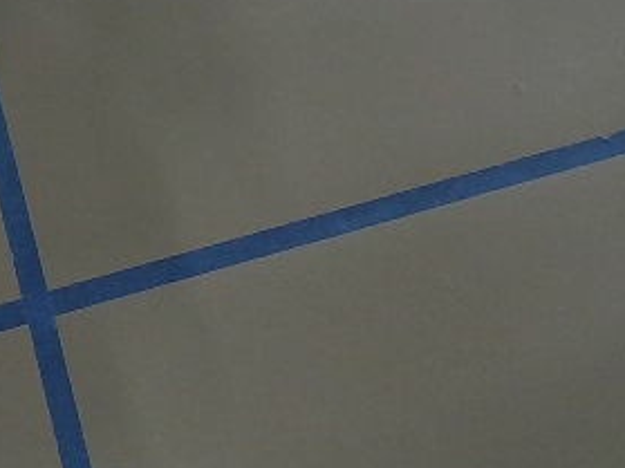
Please report the distance between the lens and the spot at pixel column 558, row 370. Answer in a sentence.
Answer:
Relative to the camera, the spot at pixel column 558, row 370 sits at a depth of 40.9 centimeters.
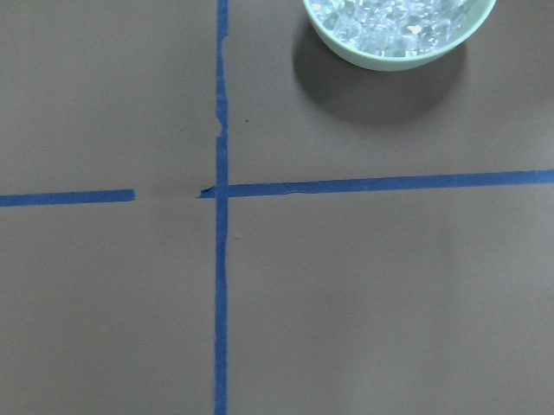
Please report the distance between the lens and the spot at pixel column 177, row 34. Answer in a sentence.
Answer:
Relative to the camera, the spot at pixel column 177, row 34 sits at a depth of 34.3 centimeters.
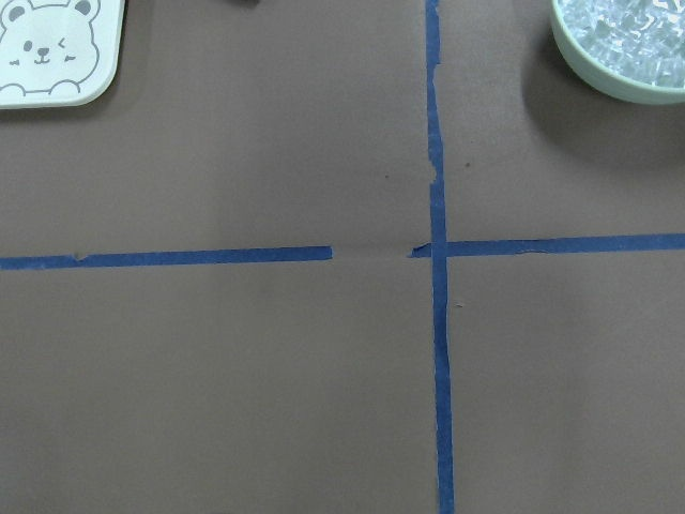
Please report the distance between the lens and the spot at pixel column 604, row 110. Answer in a sentence.
Answer:
Relative to the camera, the spot at pixel column 604, row 110 sits at a depth of 32.8 centimeters.
